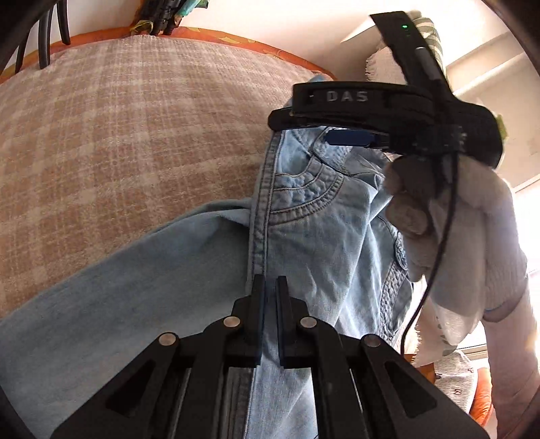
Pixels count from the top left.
viewer distance to pixel (156,64) (cm) = 15.3
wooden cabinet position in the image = no wooden cabinet visible
